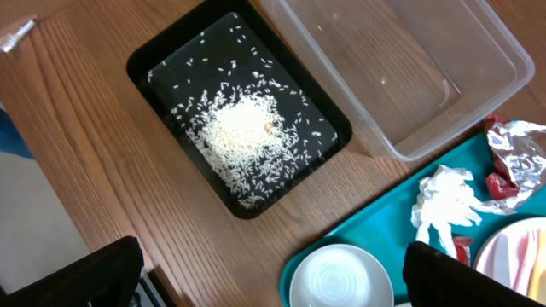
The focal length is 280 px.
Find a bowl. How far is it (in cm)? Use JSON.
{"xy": [339, 278], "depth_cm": 36.3}
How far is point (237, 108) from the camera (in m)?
0.39
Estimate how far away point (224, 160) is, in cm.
38.6
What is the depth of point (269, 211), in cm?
38.1
